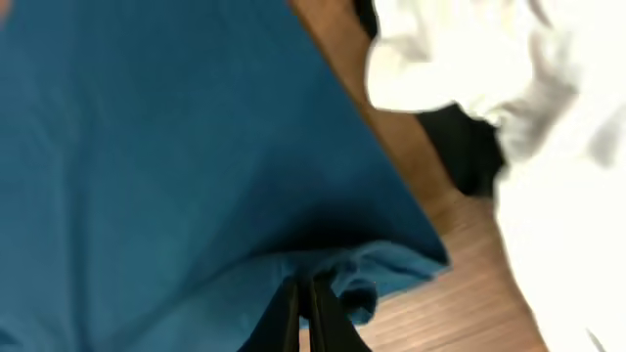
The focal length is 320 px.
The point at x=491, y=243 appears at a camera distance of 18.2 centimetres.
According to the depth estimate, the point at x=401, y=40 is 15.4 centimetres from the camera.
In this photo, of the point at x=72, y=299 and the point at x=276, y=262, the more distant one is the point at x=72, y=299.
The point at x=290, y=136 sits 20.8 centimetres from the camera.
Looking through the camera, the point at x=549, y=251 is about 16.3 centimetres away.
